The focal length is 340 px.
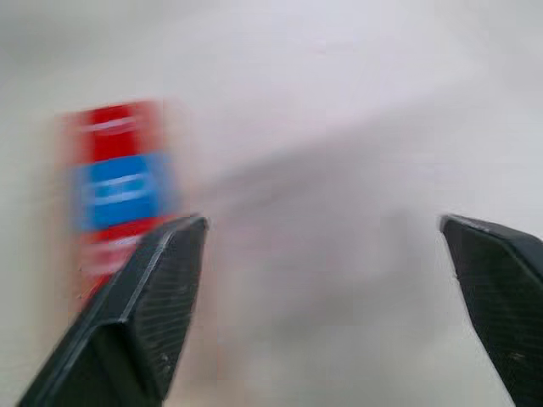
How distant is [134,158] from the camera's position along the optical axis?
0.143 m

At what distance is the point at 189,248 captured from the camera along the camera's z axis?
0.275 ft

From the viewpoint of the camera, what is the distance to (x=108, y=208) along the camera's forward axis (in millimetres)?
129

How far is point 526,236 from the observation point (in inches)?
2.74

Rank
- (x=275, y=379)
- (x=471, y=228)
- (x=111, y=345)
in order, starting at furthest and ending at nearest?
(x=275, y=379)
(x=471, y=228)
(x=111, y=345)

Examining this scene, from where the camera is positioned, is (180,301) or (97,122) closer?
(180,301)

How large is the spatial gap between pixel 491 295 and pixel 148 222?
0.113m

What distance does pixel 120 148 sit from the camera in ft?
0.471

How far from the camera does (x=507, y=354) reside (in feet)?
0.223

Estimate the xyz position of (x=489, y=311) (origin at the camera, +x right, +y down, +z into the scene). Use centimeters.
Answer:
(5.0, 2.5, 7.5)

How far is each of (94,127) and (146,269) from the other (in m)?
0.108

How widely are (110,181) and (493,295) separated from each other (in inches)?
5.21

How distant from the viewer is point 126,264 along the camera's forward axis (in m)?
0.066

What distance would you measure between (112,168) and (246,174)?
5.7cm

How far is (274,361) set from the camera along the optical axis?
11.4 cm

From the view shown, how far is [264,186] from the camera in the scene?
150 mm

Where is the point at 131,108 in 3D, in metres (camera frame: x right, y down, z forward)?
(-0.064, -0.044, 0.157)

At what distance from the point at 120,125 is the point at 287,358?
11.9 centimetres

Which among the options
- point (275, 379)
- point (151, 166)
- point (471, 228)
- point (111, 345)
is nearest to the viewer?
point (111, 345)

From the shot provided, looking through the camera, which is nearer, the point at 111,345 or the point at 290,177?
the point at 111,345

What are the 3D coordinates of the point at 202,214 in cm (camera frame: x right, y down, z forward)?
(-2.7, 0.5, 14.0)

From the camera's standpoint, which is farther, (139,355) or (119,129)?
(119,129)
